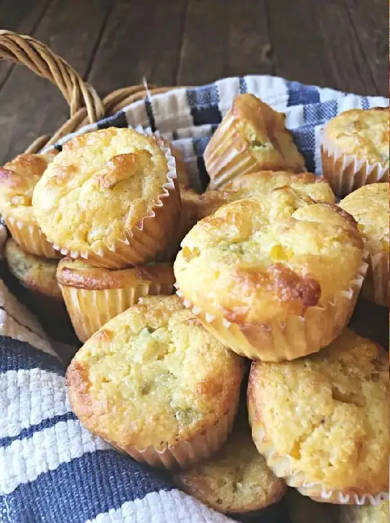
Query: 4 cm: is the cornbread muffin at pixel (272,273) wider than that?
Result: Yes.
